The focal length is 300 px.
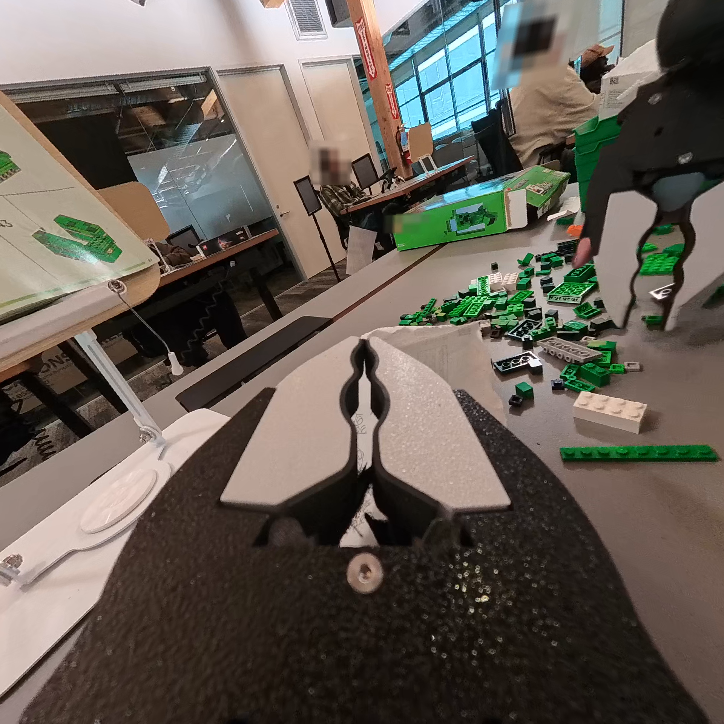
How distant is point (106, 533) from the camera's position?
241 millimetres

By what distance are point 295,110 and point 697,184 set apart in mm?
5025

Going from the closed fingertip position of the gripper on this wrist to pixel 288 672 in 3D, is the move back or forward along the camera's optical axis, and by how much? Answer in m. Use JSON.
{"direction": "back", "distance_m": 0.104}

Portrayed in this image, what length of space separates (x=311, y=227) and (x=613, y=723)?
189.11 inches

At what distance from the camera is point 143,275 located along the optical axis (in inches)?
11.89

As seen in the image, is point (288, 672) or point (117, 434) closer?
point (288, 672)

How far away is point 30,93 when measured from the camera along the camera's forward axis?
2.49m

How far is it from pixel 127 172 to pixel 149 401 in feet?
4.23

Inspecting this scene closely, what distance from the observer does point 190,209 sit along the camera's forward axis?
3.35 m

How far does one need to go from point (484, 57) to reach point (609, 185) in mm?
6511

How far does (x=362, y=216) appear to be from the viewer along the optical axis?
2.91 metres

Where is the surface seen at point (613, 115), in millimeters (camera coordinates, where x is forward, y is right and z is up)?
(463, 384, 376)

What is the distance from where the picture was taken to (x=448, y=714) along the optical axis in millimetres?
37

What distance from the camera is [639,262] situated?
206 millimetres

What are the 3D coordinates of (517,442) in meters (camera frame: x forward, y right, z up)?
(0.078, 0.040, -0.021)

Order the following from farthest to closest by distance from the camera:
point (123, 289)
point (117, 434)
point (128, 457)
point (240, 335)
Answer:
point (240, 335)
point (117, 434)
point (128, 457)
point (123, 289)

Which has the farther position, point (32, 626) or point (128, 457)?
point (128, 457)

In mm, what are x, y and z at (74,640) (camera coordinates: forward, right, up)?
(185, -175, -169)

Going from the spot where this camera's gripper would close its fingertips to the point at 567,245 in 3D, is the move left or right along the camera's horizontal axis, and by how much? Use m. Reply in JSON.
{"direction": "right", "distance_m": 0.280}

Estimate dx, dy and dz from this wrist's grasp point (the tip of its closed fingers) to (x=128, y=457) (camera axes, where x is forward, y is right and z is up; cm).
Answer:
(19.5, -26.1, -11.5)

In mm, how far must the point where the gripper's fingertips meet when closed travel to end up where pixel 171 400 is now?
425

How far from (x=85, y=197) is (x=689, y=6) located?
1.384 feet

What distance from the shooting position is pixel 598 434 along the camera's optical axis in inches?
7.14

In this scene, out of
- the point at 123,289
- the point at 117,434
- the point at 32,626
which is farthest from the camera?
the point at 117,434

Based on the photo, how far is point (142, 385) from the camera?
2925mm

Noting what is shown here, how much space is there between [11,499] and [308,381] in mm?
497

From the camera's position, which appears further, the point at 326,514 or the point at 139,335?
the point at 139,335
